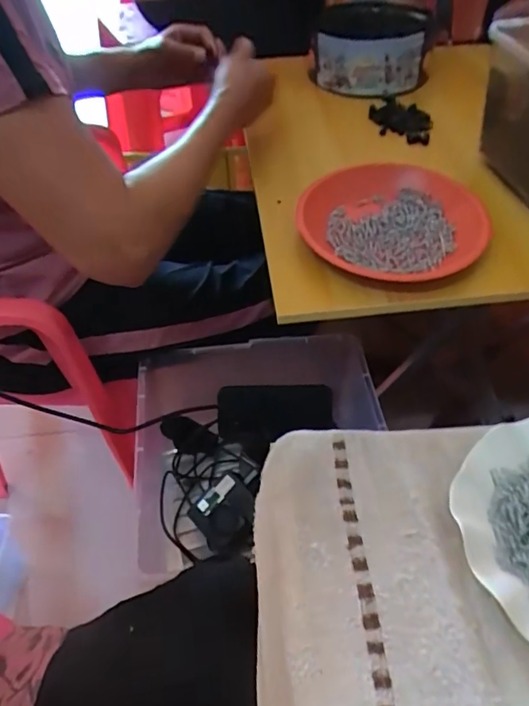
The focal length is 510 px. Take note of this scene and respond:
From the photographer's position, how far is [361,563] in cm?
36.6

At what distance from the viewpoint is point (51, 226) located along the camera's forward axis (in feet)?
1.430

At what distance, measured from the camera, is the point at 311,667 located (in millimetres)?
323

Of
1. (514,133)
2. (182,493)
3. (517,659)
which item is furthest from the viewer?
(182,493)

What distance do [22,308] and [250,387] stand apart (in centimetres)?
32.6

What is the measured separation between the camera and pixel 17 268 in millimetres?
574

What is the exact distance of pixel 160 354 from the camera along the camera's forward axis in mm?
686

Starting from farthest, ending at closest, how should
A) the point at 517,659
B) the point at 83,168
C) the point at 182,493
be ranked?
the point at 182,493
the point at 83,168
the point at 517,659

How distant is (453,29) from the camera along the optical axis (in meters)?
1.033

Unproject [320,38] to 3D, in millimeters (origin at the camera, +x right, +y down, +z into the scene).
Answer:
(81, -453, 738)

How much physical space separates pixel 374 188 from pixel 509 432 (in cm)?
31.4

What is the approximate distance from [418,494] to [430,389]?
0.573 meters

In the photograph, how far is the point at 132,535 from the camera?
101.3 cm

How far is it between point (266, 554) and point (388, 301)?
259 mm

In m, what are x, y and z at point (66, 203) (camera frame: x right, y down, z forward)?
(-0.159, -0.120, 0.411)

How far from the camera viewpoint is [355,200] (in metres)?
0.588

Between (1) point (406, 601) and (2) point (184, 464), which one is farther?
(2) point (184, 464)

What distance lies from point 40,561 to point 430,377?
0.805 metres

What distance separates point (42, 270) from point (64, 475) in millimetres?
556

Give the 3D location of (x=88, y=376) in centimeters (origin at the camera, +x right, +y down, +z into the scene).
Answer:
(-22.3, 3.0, 65.0)

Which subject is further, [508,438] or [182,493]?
[182,493]

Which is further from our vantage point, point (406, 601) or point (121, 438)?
point (121, 438)

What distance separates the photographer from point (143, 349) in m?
0.683
